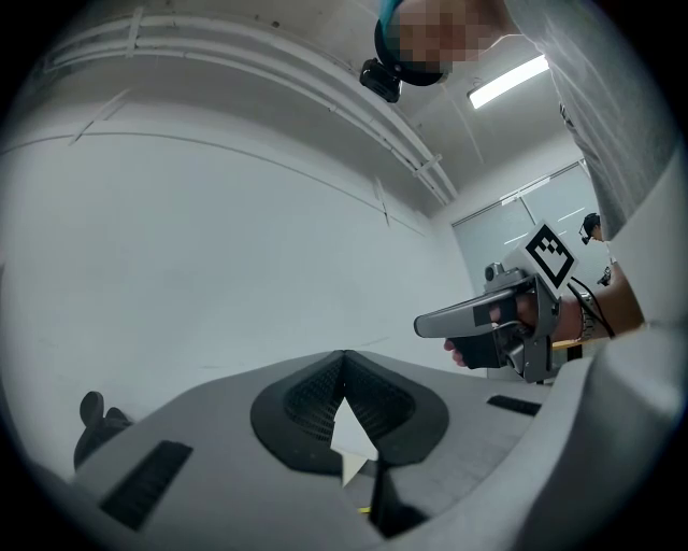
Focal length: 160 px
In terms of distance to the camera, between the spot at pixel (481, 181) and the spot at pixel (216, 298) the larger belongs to the spot at pixel (481, 181).
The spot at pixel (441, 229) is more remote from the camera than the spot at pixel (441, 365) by 0.86m.
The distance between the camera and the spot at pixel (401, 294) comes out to 1.22m.
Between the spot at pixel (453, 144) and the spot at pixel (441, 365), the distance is 3.11m.
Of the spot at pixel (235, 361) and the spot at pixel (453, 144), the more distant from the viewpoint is the spot at pixel (453, 144).
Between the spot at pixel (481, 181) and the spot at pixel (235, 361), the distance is 3.11m.
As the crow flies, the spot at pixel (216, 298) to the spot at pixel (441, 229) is 2.68m.
